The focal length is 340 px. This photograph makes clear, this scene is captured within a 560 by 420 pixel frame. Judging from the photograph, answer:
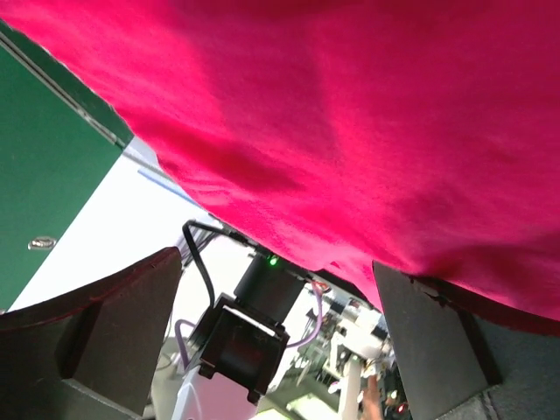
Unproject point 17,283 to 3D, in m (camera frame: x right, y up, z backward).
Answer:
(-0.249, -0.067, -0.319)

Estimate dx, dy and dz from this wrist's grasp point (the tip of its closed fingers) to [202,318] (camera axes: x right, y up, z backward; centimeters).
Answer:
(-7.4, -8.2, -17.8)

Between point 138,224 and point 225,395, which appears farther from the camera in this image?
point 138,224

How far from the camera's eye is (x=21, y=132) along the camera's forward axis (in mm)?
232

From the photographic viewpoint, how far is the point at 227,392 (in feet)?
0.937

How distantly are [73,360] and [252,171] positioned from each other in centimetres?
6.8

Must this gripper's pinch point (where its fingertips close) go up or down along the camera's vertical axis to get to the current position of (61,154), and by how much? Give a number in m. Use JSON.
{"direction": "up", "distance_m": 0.069}

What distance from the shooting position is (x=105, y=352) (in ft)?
0.287

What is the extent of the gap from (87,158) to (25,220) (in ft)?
0.247

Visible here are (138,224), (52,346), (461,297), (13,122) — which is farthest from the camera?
(138,224)

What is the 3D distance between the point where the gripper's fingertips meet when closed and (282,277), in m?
0.204

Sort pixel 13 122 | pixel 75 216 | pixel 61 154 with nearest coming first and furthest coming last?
pixel 13 122 < pixel 61 154 < pixel 75 216

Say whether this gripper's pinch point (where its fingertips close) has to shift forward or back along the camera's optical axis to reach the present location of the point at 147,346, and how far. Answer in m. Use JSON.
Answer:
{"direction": "back", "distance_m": 0.034}

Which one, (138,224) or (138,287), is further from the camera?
(138,224)

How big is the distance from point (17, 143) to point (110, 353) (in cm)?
21.6

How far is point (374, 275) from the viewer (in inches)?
6.08

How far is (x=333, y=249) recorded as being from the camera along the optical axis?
14.4cm

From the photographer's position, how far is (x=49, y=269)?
0.489m

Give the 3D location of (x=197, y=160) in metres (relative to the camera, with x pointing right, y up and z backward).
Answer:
(-0.029, 0.018, -0.117)

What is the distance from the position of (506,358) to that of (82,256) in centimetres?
58.3

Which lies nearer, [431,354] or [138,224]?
[431,354]

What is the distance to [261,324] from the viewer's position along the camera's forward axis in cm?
34.3

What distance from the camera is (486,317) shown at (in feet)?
0.249

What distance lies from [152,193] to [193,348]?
0.351 m

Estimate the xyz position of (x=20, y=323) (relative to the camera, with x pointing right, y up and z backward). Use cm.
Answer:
(-5.1, -2.2, -6.6)

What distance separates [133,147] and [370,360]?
0.913 metres

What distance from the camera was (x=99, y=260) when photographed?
55.6cm
